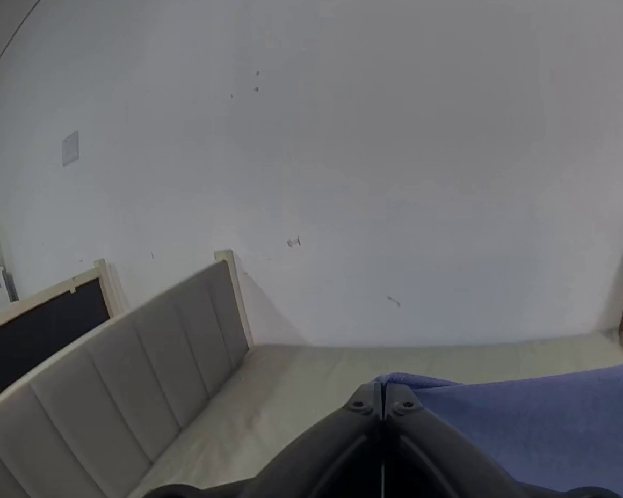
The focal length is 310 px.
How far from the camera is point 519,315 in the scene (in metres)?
0.864

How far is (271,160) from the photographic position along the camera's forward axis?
1.026m

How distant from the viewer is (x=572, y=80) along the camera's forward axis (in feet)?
2.041

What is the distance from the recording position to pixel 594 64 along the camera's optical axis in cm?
56.8

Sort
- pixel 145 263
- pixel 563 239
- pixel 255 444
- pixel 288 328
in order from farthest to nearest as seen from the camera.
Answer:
pixel 145 263, pixel 288 328, pixel 563 239, pixel 255 444

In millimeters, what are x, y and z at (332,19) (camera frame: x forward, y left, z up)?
(838, -24, 766)

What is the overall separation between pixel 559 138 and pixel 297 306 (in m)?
1.087

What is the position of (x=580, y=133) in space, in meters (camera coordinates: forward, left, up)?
(0.660, -0.830, 0.390)

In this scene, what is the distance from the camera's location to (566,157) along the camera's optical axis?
0.700 metres

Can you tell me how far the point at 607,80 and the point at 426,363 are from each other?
1165mm

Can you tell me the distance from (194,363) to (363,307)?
1.952 feet

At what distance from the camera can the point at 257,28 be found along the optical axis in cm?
92.4

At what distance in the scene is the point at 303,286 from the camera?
1.101 metres

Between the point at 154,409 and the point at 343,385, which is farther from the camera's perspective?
the point at 343,385

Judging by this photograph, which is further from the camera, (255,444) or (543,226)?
(543,226)

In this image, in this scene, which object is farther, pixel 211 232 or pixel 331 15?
pixel 211 232

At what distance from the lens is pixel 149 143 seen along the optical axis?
3.880 feet

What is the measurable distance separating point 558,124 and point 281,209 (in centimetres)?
97.0

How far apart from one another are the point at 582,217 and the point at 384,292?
2.434 feet

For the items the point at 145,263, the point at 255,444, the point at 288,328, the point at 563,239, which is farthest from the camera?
the point at 145,263

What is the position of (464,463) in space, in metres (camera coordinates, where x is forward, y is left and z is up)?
(0.053, -0.033, -0.051)

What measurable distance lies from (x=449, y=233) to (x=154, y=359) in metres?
0.939

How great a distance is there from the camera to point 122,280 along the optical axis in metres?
1.451
